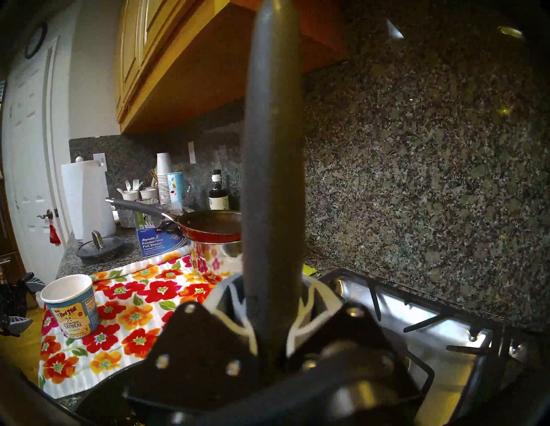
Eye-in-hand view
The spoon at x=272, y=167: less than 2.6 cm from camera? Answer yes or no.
no
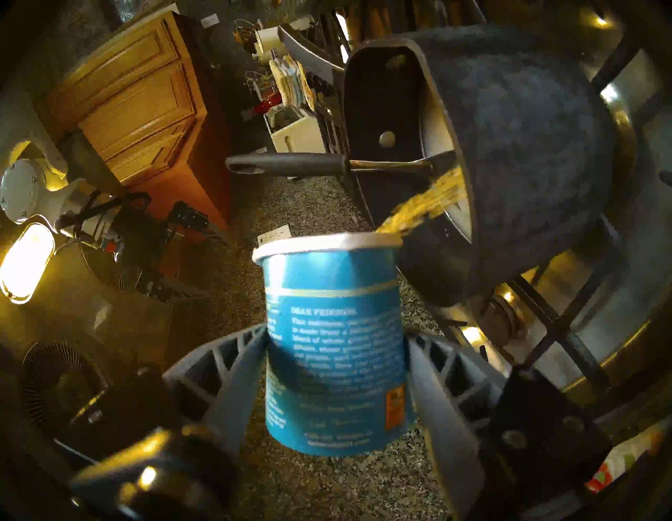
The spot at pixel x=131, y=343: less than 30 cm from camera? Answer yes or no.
no
